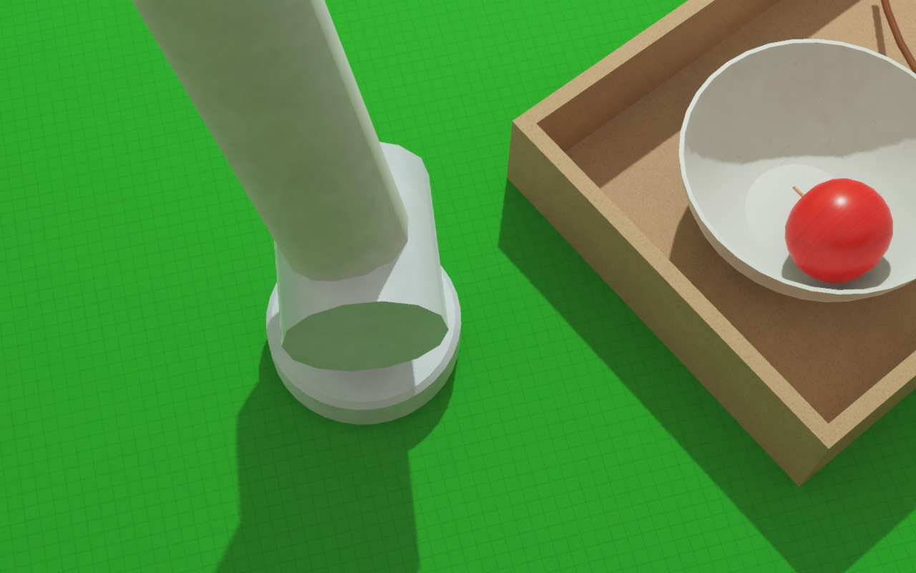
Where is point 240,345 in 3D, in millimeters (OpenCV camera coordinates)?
(-148, 40, 952)

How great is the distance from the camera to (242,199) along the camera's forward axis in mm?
1002

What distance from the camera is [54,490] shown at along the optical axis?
2.967 feet

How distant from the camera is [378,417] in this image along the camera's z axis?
0.92 m

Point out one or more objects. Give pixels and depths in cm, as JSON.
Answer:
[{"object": "bowl", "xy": [803, 144], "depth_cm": 101.7}]

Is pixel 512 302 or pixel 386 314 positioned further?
pixel 512 302

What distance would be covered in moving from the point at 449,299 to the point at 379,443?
0.349ft

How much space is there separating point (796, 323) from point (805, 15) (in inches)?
10.41

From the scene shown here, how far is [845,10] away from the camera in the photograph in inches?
42.57

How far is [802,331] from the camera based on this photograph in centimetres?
96.0

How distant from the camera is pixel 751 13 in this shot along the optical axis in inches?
41.87

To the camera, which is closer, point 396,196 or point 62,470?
point 396,196

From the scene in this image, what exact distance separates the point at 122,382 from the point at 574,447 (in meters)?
0.31

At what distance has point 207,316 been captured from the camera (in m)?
0.96

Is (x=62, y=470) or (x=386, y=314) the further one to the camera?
(x=62, y=470)

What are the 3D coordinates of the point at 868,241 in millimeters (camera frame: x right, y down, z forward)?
(270, -30, 917)

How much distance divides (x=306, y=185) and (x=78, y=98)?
412 millimetres

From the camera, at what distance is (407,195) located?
0.83m
